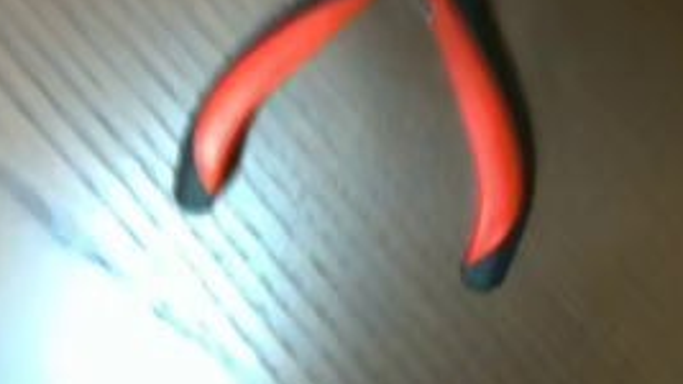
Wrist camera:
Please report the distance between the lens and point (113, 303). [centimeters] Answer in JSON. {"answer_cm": 22.3}
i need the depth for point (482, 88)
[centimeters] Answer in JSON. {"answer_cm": 18.7}
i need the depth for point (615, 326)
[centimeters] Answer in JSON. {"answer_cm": 21.3}
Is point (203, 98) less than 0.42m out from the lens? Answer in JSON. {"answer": true}
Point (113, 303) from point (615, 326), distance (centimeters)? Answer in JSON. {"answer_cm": 13.0}
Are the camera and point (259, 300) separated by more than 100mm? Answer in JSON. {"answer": true}
